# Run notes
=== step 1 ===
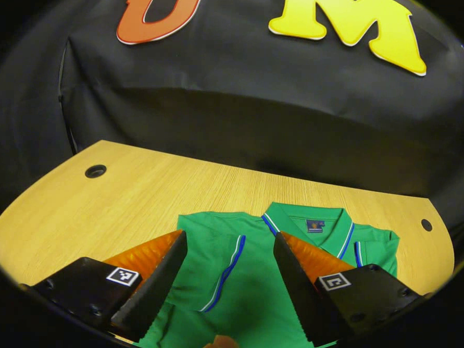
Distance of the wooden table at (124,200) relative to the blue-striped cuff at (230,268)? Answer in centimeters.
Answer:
21.6
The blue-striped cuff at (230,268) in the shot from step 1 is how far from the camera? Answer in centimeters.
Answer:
18.0
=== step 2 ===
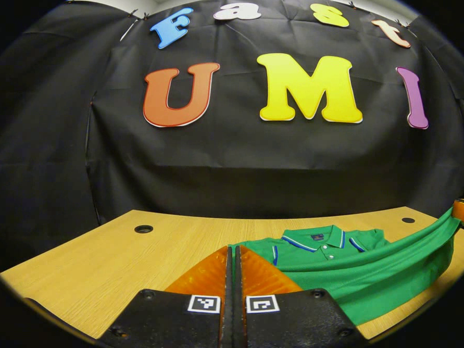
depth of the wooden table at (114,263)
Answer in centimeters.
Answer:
22.7
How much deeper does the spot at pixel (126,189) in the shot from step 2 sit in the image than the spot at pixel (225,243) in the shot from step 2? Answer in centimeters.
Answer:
18.5
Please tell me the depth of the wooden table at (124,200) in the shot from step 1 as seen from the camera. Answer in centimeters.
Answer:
25.0
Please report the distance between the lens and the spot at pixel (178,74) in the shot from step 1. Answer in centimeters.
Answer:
28.2
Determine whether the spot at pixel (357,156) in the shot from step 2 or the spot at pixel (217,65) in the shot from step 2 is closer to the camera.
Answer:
spot at pixel (357,156) in the shot from step 2
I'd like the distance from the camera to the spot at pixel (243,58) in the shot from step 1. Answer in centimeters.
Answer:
24.4
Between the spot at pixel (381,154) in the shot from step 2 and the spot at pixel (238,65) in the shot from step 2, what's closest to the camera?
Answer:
spot at pixel (381,154) in the shot from step 2
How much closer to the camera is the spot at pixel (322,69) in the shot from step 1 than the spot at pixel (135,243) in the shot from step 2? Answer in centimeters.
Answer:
9.9
